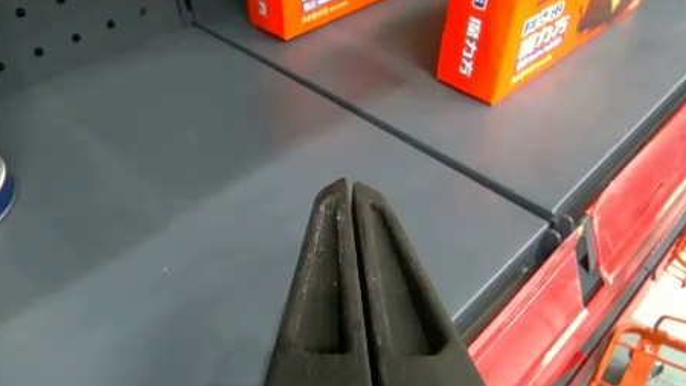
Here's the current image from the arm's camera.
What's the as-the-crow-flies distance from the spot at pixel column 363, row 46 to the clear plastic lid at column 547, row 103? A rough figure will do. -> not in view
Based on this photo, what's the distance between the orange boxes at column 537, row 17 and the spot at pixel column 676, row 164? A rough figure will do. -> 108 millimetres
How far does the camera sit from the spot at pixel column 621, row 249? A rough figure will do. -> 248 millimetres
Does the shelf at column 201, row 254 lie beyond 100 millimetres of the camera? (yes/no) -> yes
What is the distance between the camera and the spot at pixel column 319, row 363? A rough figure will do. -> 73 millimetres
